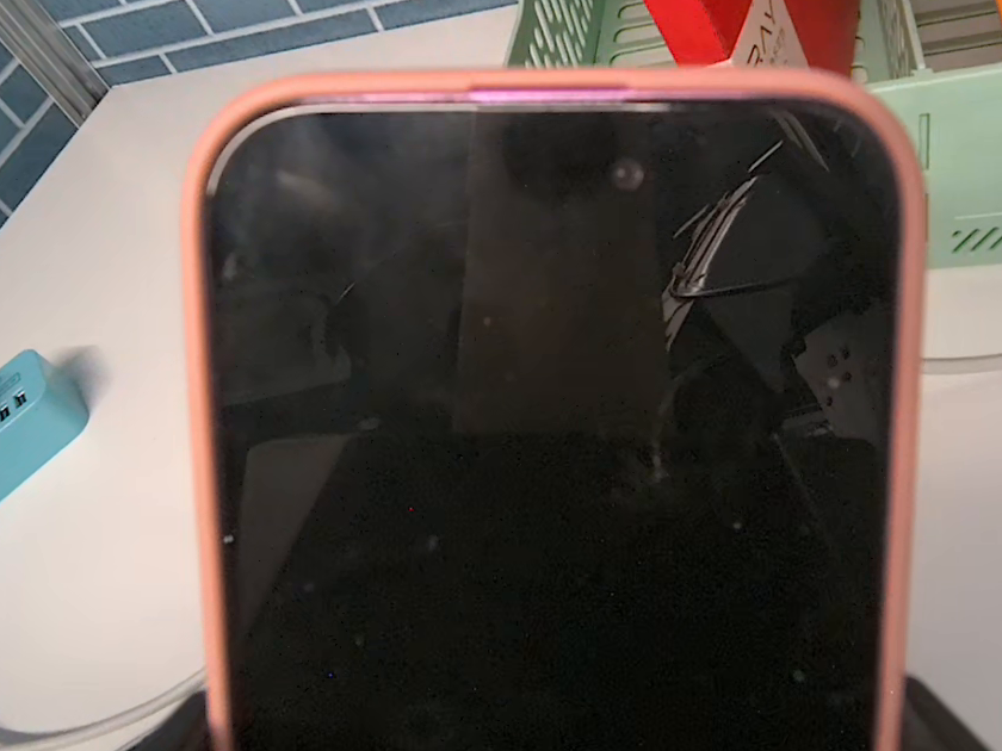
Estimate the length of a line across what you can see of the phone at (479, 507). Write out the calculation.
True span ≈ 7.0 cm
Opposite edges: (198, 509), (910, 505)
Apparent span = √((910 - 198)² + (509 - 505)²) = 712 px
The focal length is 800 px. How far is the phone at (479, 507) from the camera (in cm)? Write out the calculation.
Distance from the camera = focal length · true span / apparent span = 800 · 7.0 / 712 = 7.9 cm
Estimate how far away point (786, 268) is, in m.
0.076
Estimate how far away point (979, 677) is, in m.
0.233
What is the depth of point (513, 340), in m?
0.076
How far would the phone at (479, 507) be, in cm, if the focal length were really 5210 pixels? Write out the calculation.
Distance from the camera = focal length · true span / apparent span = 5210 · 7.0 / 712 = 51.2 cm
